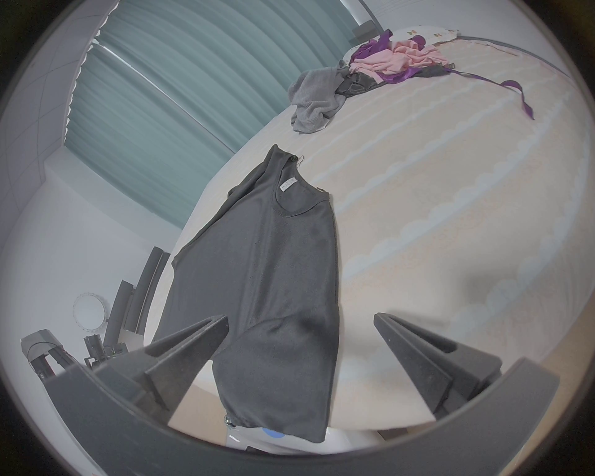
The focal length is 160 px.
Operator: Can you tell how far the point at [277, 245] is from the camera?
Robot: 8.1 in
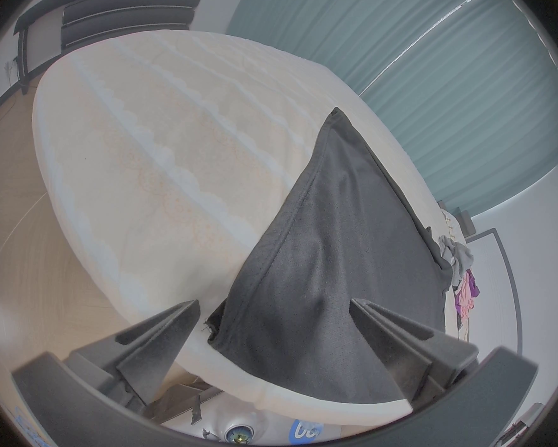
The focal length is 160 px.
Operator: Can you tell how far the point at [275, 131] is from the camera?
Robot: 7.4 in
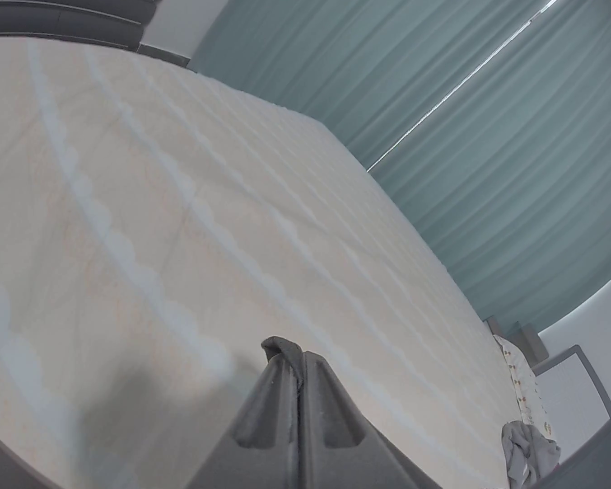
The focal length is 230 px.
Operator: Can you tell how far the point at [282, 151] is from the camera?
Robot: 16.3 in
